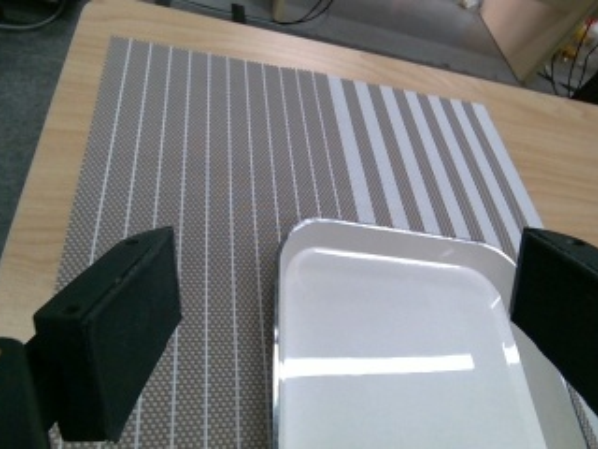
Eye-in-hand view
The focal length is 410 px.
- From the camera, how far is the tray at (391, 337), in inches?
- Somewhere near 8.0 inches.
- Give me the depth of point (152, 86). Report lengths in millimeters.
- 246 millimeters or so.
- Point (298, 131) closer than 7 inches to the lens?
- no
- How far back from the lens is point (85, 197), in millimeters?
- Estimated at 196 millimeters.
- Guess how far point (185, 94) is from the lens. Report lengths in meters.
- The camera is 0.250 meters from point (185, 94).
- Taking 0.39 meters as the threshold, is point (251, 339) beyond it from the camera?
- no
